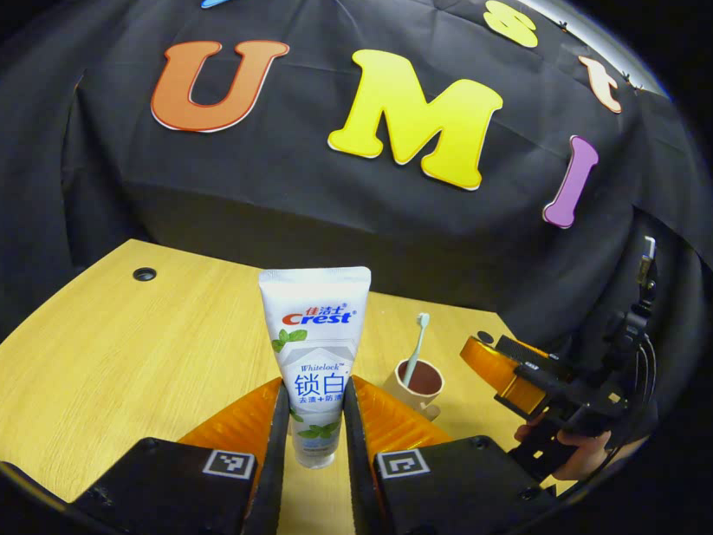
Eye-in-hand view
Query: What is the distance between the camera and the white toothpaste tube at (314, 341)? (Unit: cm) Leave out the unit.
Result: 10.9
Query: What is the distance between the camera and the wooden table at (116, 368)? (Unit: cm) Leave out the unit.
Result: 28.3
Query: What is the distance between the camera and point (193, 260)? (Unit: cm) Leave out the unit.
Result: 62.7
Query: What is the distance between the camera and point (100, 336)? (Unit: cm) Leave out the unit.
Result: 31.1
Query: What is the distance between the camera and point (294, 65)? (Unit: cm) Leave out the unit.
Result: 46.1
